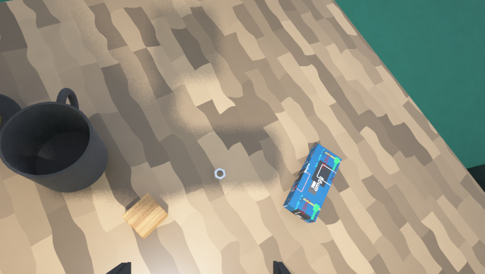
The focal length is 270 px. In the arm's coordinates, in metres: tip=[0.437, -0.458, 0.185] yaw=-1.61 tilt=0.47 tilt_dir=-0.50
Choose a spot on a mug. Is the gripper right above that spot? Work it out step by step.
Mug: at (54, 145)
Where the gripper would land: (181, 255)
Offset right in the image ≈ -0.184 m
Offset up in the image ≈ 0.142 m
Image right, in the arm's axes = (cos(yaw), sin(yaw)) = (cos(-1.61), sin(-1.61)) = (-0.039, -0.999)
Image up, in the arm's axes = (-sin(yaw), cos(yaw)) = (0.999, -0.039)
Move = offset right × image right + offset up × image up = -0.184 × (-0.039, -0.999) + 0.142 × (0.999, -0.039) = (0.149, 0.178) m
Target = tip + move = (0.437, -0.458) + (0.149, 0.178) = (0.586, -0.280) m
Length of the move = √(0.149² + 0.178²) = 0.232 m
Lined up (within 0.02 m)? 0.232 ≥ 0.02, so no
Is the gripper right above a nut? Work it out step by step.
Nut: at (221, 171)
Where the gripper would land: (181, 255)
Offset right in the image ≈ 0.051 m
Offset up in the image ≈ 0.118 m
Image right, in the arm's axes = (cos(yaw), sin(yaw)) = (cos(-1.61), sin(-1.61)) = (-0.039, -0.999)
Image up, in the arm's axes = (-sin(yaw), cos(yaw)) = (0.999, -0.039)
Move = offset right × image right + offset up × image up = 0.051 × (-0.039, -0.999) + 0.118 × (0.999, -0.039) = (0.116, -0.056) m
Target = tip + move = (0.437, -0.458) + (0.116, -0.056) = (0.553, -0.514) m
Length of the move = √(0.116² + (-0.056)²) = 0.129 m
Lined up (within 0.02 m)? 0.129 ≥ 0.02, so no
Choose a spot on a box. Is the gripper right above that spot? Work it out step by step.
Box: at (312, 184)
Where the gripper would land: (181, 255)
Offset right in the image ≈ 0.193 m
Offset up in the image ≈ 0.102 m
Image right, in the arm's axes = (cos(yaw), sin(yaw)) = (cos(-1.61), sin(-1.61)) = (-0.039, -0.999)
Image up, in the arm's axes = (-sin(yaw), cos(yaw)) = (0.999, -0.039)
Move = offset right × image right + offset up × image up = 0.193 × (-0.039, -0.999) + 0.102 × (0.999, -0.039) = (0.094, -0.197) m
Target = tip + move = (0.437, -0.458) + (0.094, -0.197) = (0.531, -0.655) m
Length of the move = √(0.094² + (-0.197)²) = 0.218 m
Lined up (within 0.02 m)? 0.218 ≥ 0.02, so no
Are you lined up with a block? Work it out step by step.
Block: at (145, 216)
Where the gripper would land: (181, 255)
Offset right in the image ≈ -0.049 m
Offset up in the image ≈ 0.047 m
Image right, in the arm's axes = (cos(yaw), sin(yaw)) = (cos(-1.61), sin(-1.61)) = (-0.039, -0.999)
Image up, in the arm's axes = (-sin(yaw), cos(yaw)) = (0.999, -0.039)
Move = offset right × image right + offset up × image up = -0.049 × (-0.039, -0.999) + 0.047 × (0.999, -0.039) = (0.049, 0.047) m
Target = tip + move = (0.437, -0.458) + (0.049, 0.047) = (0.486, -0.411) m
Length of the move = √(0.049² + 0.047²) = 0.068 m
Lined up (within 0.02 m)? 0.068 ≥ 0.02, so no
